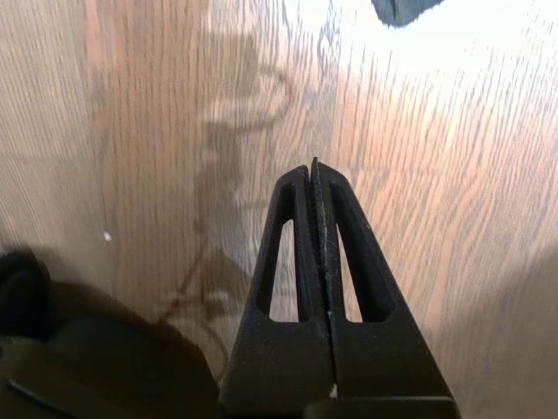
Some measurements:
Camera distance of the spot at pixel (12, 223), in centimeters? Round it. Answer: Estimated at 52 cm.
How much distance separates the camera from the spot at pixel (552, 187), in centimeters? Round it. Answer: Maybe 49 cm.
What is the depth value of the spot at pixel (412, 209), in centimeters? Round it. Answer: 50 cm.
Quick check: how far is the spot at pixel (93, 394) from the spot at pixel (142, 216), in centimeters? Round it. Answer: Looks like 20 cm.
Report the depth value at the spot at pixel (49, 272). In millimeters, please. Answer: 547 mm from the camera.
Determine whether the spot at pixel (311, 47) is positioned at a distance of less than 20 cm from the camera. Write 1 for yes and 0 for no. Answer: 0
